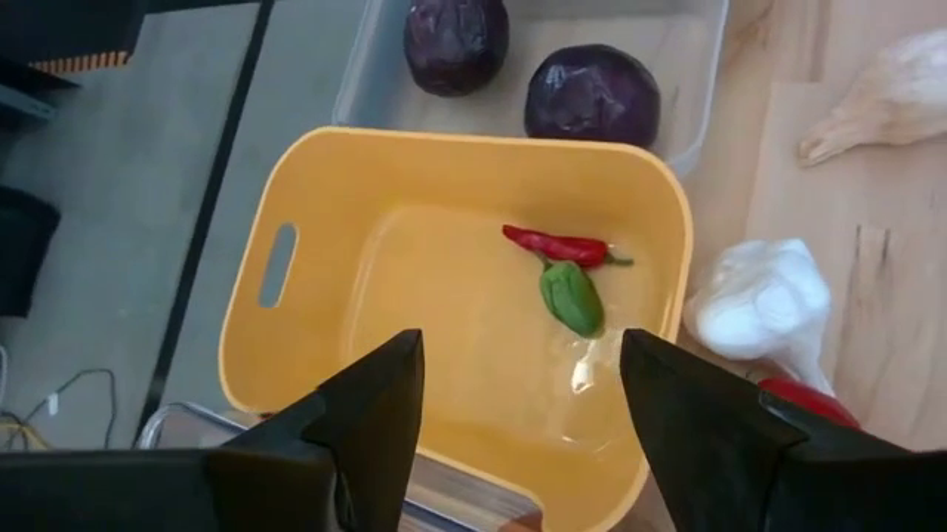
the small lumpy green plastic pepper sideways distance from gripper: 3.5 cm to the right
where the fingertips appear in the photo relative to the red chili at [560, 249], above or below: below
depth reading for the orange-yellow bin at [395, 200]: 29.0 cm
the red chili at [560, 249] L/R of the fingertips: right
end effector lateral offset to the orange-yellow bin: 6.0 cm to the left
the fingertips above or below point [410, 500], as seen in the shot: above
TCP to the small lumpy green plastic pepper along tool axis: 12.0 cm
